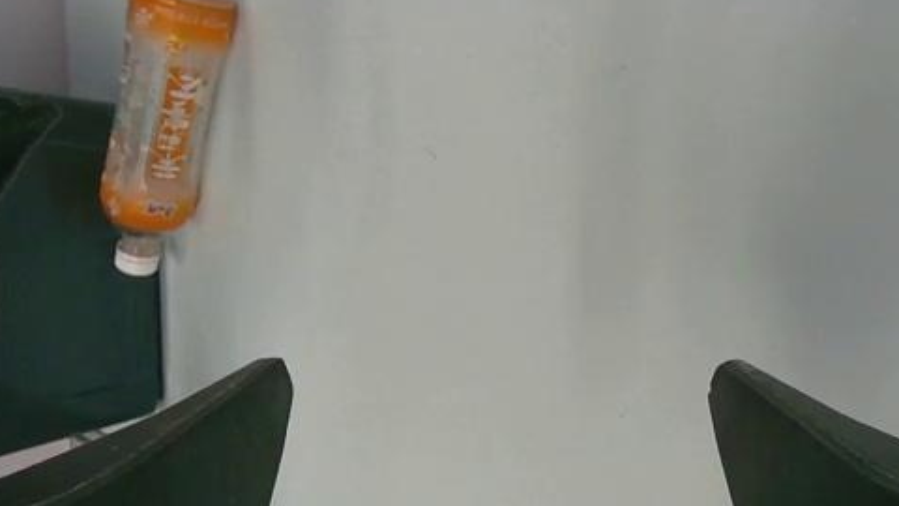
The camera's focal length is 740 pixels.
Depth of the bottle at x=182, y=19 from the viewer? ~0.464 m
Is the bottle at x=182, y=19 on the gripper's right or left side? left
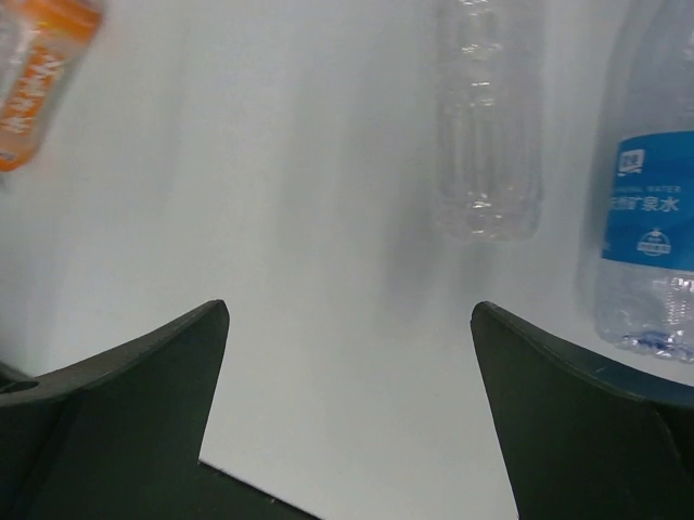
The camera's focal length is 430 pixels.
Depth of the blue-capped bottle at x=644, y=300 from the viewer? ~0.205 m
Is the blue-capped bottle at x=644, y=300 on the gripper's right or left side? right
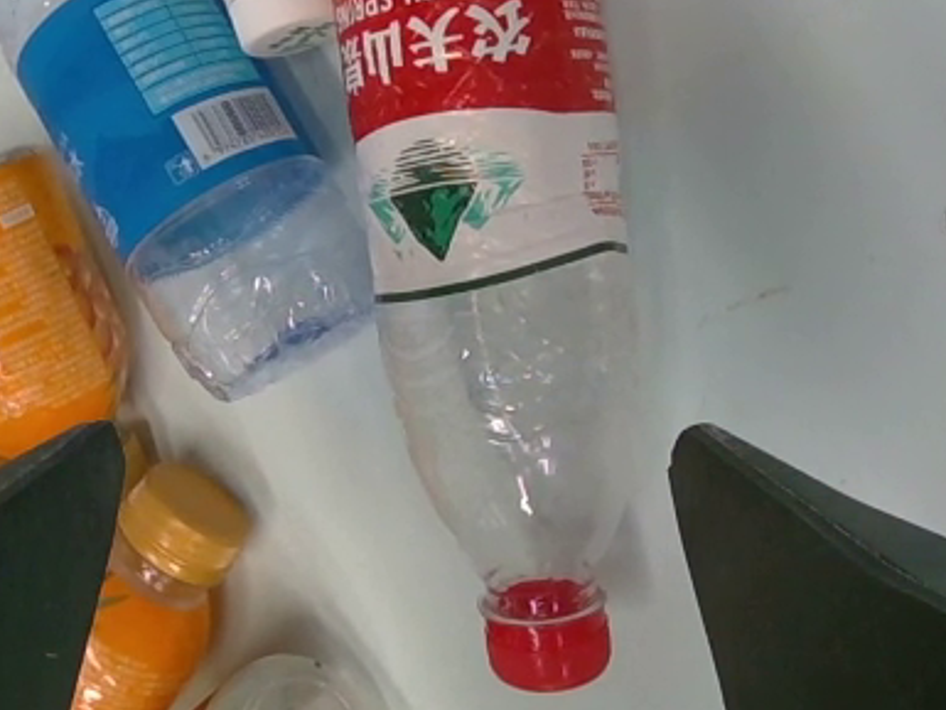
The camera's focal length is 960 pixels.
Depth of the smooth round orange bottle at x=180, y=524 from the viewer? ~0.290 m
Is the blue-labelled bottle at x=229, y=222 on the gripper's right or left side? left
